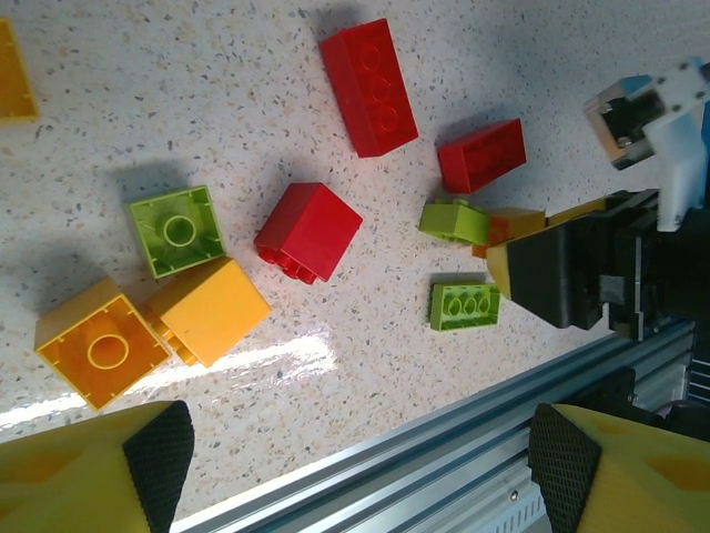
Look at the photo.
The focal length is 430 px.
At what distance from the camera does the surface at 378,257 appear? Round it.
around 27 centimeters
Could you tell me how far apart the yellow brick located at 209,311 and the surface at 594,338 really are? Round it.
around 42 centimeters
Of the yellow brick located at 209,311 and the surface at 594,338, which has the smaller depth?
the yellow brick located at 209,311
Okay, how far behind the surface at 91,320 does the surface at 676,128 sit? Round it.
around 5 centimeters
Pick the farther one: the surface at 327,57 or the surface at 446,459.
the surface at 446,459
